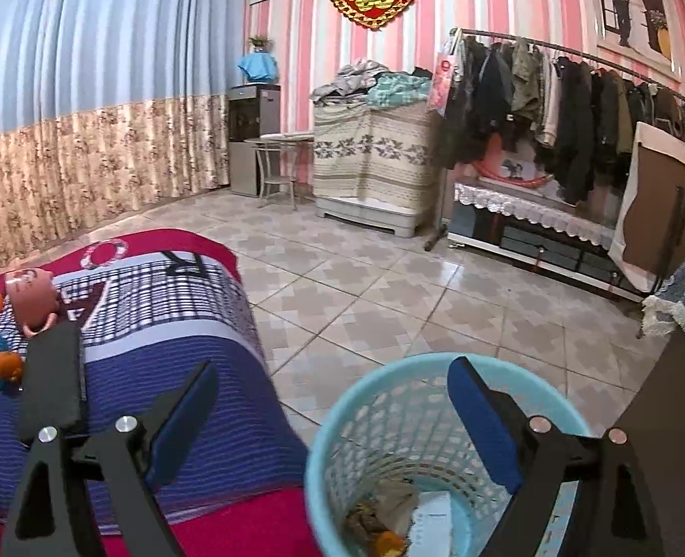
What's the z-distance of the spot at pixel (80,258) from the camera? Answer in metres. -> The camera is separated from the spot at pixel (80,258) by 0.363 metres.
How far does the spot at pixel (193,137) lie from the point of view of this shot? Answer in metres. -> The spot at pixel (193,137) has a depth from the camera of 2.320 metres.
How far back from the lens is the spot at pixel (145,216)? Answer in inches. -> The spot at pixel (145,216) is at a depth of 83.8 inches.
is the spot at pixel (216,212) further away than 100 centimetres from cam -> Yes
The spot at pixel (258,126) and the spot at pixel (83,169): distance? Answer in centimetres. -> The direct distance between the spot at pixel (258,126) and the spot at pixel (83,169) works out to 149.9 centimetres.
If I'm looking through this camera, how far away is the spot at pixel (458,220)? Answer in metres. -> From the viewpoint of this photo, the spot at pixel (458,220) is 1.758 metres away.
